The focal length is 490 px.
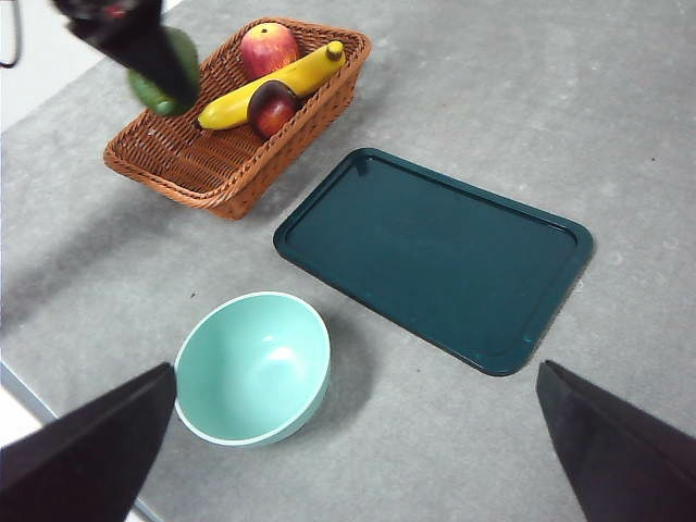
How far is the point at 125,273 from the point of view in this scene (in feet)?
1.676

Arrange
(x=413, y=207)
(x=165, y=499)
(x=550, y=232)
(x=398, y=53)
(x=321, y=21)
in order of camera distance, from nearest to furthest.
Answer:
1. (x=165, y=499)
2. (x=550, y=232)
3. (x=413, y=207)
4. (x=398, y=53)
5. (x=321, y=21)

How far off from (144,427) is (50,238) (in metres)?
0.552

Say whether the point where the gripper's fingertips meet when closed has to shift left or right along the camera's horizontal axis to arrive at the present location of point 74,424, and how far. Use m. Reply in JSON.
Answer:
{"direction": "left", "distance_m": 0.053}

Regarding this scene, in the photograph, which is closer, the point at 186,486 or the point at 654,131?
the point at 186,486

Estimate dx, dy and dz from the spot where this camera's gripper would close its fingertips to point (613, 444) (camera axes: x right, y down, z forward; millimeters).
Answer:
(47, 5, -32)

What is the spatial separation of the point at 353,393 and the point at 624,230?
0.894ft

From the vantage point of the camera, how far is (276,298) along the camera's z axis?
39.0 cm

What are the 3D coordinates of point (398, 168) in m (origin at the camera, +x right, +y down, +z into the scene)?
(0.044, -0.097, 0.520)

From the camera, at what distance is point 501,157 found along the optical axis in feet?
1.658

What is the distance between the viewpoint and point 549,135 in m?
0.510

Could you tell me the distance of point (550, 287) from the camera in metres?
0.404

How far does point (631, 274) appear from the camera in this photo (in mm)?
403

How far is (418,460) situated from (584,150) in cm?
34.0

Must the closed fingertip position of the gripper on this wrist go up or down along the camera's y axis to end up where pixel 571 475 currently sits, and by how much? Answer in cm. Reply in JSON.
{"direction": "down", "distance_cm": 1.7}

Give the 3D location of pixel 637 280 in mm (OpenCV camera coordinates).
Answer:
(227, 17, 399)

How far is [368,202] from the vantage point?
1.640 ft

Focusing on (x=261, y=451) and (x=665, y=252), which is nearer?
(x=261, y=451)

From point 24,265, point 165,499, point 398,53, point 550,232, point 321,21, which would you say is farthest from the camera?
point 321,21

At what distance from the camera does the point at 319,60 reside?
550 millimetres

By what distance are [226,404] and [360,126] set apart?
34.6 centimetres

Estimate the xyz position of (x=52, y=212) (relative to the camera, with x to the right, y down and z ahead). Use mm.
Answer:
(-364, -56, 590)

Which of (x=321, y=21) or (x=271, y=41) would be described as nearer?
(x=271, y=41)

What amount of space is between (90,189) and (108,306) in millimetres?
189

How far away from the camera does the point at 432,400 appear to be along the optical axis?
0.374m

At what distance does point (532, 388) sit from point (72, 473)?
0.338 metres

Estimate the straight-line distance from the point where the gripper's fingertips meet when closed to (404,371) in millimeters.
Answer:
277
